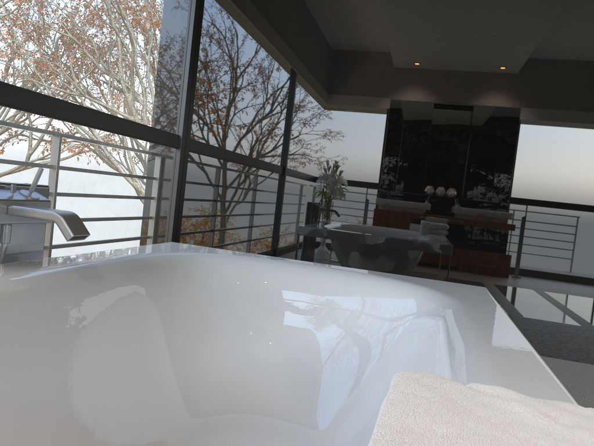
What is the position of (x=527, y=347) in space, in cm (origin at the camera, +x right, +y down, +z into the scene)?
(49, 28, 110)

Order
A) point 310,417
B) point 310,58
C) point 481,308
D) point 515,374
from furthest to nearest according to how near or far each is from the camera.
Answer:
1. point 310,58
2. point 310,417
3. point 481,308
4. point 515,374

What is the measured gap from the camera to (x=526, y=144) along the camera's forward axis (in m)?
3.01

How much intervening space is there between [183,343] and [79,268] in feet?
1.58

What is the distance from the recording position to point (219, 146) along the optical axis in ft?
11.4

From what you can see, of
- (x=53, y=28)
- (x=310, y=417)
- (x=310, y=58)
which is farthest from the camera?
(x=53, y=28)

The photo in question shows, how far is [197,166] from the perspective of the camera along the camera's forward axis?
11.5 ft

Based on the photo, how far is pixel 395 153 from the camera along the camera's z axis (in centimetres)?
319

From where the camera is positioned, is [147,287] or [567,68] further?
[567,68]

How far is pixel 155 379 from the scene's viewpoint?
159cm

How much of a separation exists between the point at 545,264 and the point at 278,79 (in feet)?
6.54

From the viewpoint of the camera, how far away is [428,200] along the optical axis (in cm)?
314

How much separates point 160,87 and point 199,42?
3.80 meters

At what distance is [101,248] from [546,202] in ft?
11.0

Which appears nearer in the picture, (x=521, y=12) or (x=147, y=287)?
(x=147, y=287)

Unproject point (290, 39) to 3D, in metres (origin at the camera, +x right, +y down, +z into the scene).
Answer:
(-0.04, -1.16, 3.34)

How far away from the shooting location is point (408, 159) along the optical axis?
10.4 feet

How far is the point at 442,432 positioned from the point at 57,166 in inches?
213

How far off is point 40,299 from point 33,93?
127 cm

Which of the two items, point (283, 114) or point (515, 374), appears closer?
point (515, 374)

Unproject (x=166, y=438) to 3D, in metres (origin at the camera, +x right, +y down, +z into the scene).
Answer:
(-0.37, 0.63, 1.47)

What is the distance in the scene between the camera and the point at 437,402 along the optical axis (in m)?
0.37

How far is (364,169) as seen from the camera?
3.23 meters
